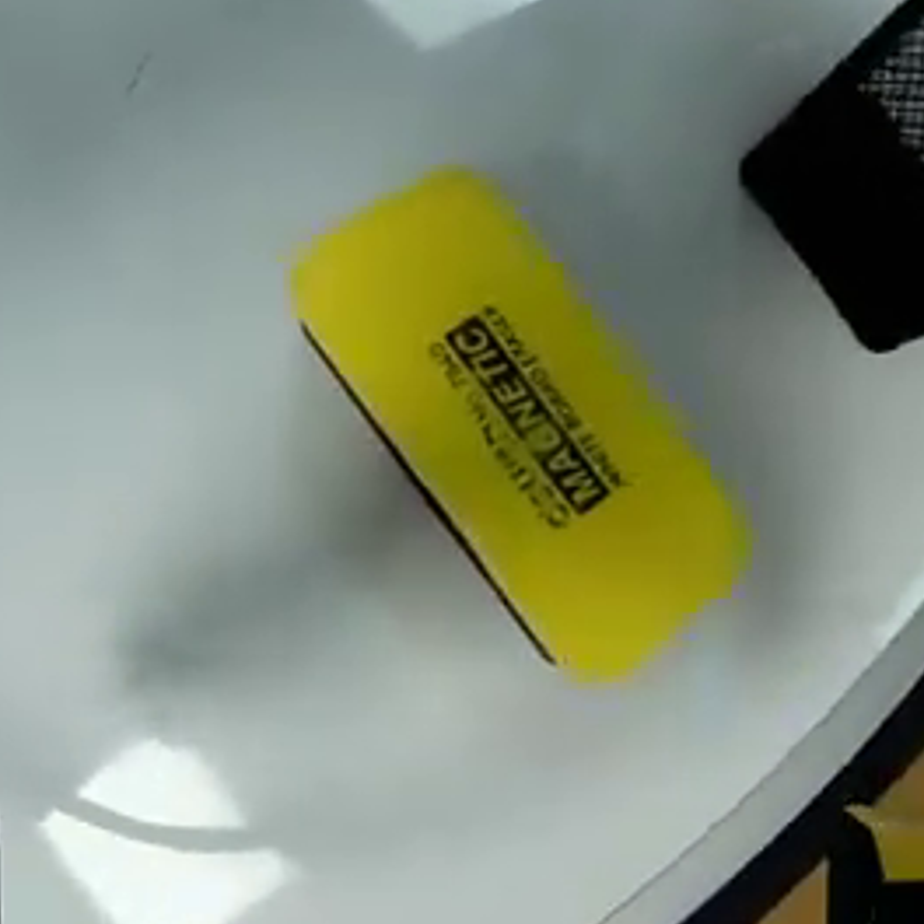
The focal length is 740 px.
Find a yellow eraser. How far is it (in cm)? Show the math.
Pixel: (439, 309)
Opposite edges: (368, 211), (680, 629)
Size in pixels = √((680 - 368)² + (629 - 211)²) = 522 px
Real size ≈ 10.8 cm
Depth = focal length × real size / size in pixels = 740 × 10.8 / 522 = 15.3 cm
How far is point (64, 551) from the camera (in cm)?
16.2
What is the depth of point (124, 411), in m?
0.166
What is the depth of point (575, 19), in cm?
18.5
